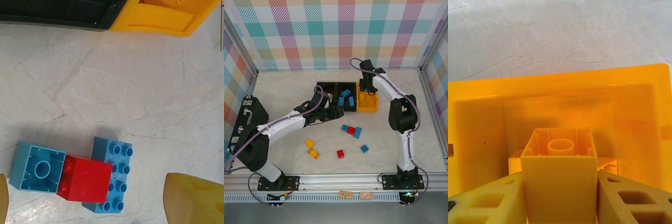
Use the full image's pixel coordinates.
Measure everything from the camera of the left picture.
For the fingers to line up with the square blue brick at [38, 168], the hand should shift 3.4 cm to the left.
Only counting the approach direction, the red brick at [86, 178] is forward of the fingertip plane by 8.6 cm.
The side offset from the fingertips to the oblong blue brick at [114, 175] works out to 2.7 cm to the right.
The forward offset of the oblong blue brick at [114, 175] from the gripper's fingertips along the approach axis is 11.2 cm.
